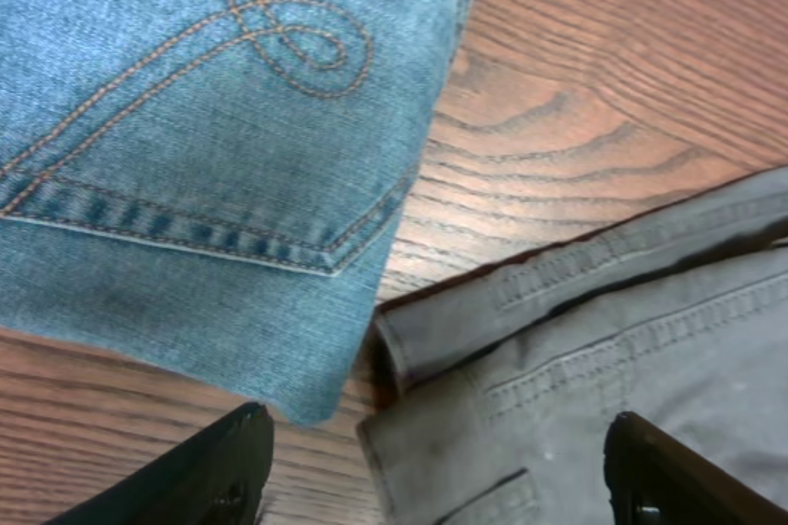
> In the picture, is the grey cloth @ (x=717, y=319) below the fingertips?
No.
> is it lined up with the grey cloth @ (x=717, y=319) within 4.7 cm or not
no
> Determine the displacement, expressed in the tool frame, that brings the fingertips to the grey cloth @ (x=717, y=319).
In the end effector's own frame, reaching the grey cloth @ (x=717, y=319) takes a move of 10.6 cm right, 2.8 cm down and 8.4 cm forward.
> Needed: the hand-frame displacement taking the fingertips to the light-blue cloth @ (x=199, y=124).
In the end effector's own frame, reaching the light-blue cloth @ (x=199, y=124) takes a move of 6.4 cm left, 4.9 cm up and 5.9 cm forward.
